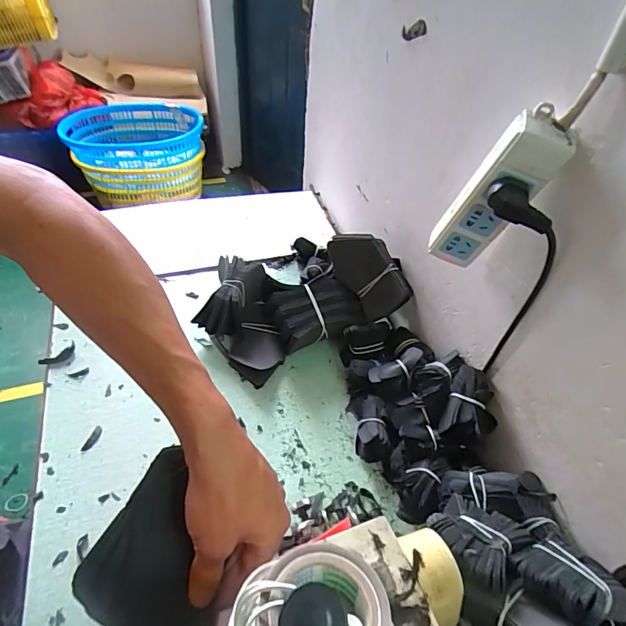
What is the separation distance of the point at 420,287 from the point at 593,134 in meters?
0.322

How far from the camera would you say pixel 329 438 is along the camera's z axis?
1.878ft

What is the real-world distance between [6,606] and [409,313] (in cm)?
61.3

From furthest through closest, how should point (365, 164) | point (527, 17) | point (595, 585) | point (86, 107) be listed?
point (86, 107) > point (365, 164) > point (527, 17) > point (595, 585)

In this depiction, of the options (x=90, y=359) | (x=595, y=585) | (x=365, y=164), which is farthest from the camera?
(x=365, y=164)

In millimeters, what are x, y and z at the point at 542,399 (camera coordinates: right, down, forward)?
(245, 93, 444)

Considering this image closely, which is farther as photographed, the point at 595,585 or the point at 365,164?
the point at 365,164

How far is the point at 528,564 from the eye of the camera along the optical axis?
1.169ft

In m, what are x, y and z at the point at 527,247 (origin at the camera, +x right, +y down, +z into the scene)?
(0.222, -0.068, 0.428)

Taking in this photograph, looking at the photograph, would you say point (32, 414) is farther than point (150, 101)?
No

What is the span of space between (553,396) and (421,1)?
0.462 metres

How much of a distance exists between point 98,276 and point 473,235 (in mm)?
353

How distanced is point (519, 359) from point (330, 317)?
0.267 metres

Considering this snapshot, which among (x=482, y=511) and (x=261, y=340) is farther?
(x=261, y=340)

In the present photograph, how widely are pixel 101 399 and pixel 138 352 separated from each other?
0.346m

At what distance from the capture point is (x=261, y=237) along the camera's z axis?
94.8cm

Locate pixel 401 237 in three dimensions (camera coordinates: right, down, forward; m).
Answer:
(0.143, -0.123, 0.674)

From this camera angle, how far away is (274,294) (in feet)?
2.066

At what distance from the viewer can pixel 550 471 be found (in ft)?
1.490

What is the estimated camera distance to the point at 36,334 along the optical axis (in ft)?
4.900

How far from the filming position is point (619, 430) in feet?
1.212

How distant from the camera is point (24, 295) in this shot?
159.4cm

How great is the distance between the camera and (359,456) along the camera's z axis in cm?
55.5
